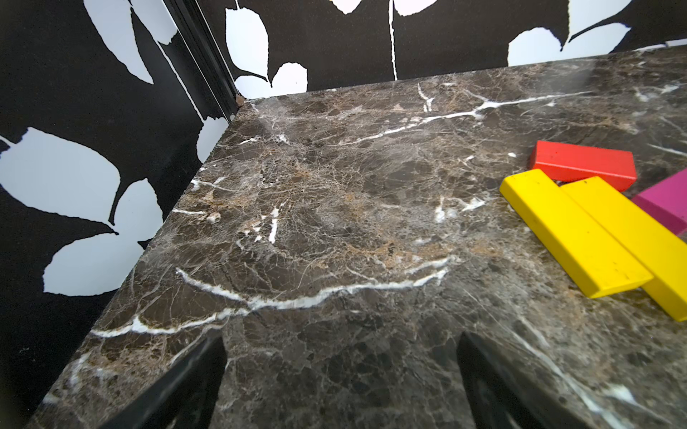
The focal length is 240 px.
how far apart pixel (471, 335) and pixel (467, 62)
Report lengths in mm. That's roughly 401 mm.
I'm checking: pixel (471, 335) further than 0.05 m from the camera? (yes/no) Yes
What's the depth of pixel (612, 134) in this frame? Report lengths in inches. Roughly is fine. It's roughly 9 in from the lens.
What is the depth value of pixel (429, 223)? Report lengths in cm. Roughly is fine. Around 20 cm.
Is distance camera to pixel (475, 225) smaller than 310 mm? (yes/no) Yes
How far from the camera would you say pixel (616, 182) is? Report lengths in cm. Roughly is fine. The camera is 18 cm from pixel (616, 182).
